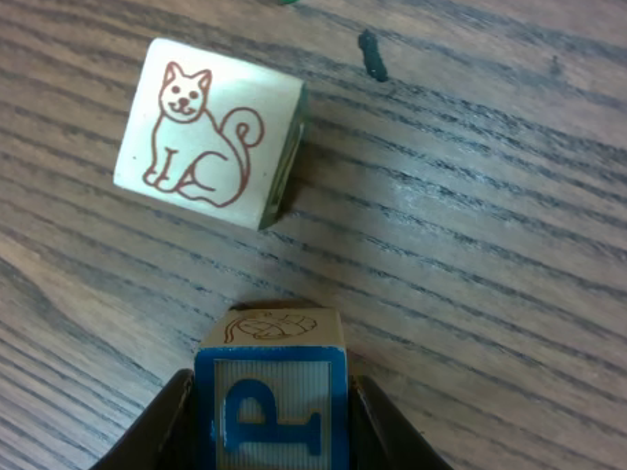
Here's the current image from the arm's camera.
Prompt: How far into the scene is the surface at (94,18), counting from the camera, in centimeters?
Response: About 11.0 cm

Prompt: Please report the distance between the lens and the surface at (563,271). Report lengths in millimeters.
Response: About 113 mm

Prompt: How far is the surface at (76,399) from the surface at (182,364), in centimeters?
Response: About 3.3 cm

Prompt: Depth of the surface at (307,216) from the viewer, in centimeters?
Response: About 11.3 cm

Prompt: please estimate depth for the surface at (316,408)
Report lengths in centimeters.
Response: About 8.4 cm

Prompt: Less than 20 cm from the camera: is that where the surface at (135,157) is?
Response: Yep

